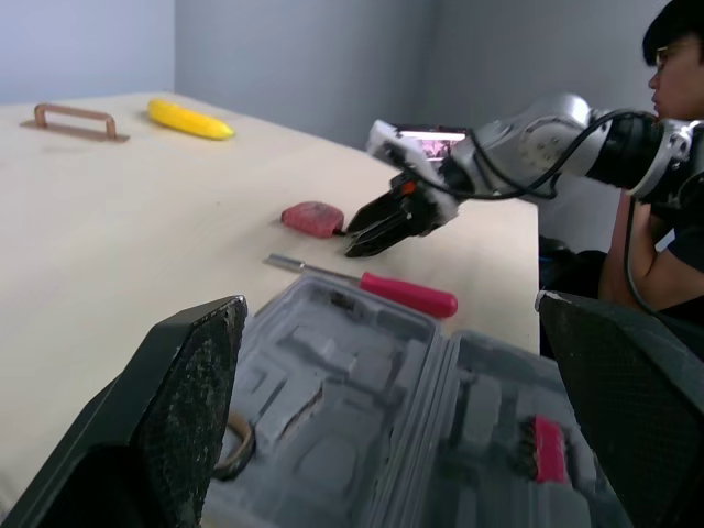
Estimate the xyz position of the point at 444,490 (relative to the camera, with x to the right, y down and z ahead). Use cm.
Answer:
(4.6, 11.2, 21.7)

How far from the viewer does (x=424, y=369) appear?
0.924 ft

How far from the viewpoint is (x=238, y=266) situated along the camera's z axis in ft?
1.246

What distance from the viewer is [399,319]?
12.80 inches

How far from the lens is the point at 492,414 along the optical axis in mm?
266

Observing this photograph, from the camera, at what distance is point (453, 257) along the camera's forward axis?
0.474 m

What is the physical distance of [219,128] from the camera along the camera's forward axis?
0.639 m

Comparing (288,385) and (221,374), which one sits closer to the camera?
(221,374)

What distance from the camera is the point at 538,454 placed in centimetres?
23.9

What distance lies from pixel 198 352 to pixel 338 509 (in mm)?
163

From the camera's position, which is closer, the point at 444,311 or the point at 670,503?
the point at 670,503

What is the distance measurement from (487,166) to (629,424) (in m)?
0.329

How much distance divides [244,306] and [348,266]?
12.13 inches

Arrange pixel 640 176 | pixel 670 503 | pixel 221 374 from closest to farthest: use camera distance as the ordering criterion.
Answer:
pixel 670 503, pixel 221 374, pixel 640 176

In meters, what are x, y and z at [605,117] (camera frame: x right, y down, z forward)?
(0.193, -0.116, 0.328)

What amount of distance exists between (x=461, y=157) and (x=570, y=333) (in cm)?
31.9

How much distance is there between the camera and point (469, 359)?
31.2 cm

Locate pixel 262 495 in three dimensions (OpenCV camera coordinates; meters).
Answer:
(-0.044, 0.108, 0.203)

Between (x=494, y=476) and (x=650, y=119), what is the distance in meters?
0.295

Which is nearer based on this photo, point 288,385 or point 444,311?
point 288,385

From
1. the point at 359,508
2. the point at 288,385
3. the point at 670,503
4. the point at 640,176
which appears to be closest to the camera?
the point at 670,503

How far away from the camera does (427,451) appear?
227mm
